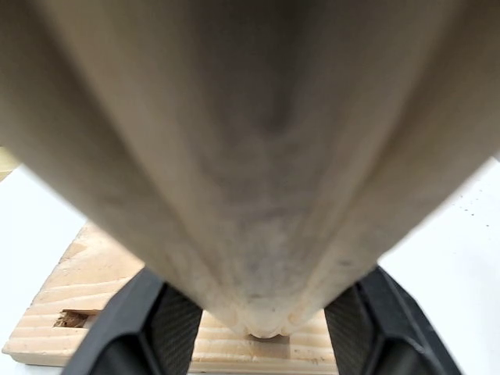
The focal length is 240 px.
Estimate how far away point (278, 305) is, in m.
0.075
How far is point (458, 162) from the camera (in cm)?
3.3
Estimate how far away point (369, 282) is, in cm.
6.3
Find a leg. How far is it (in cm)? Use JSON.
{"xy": [250, 157], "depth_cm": 3.3}
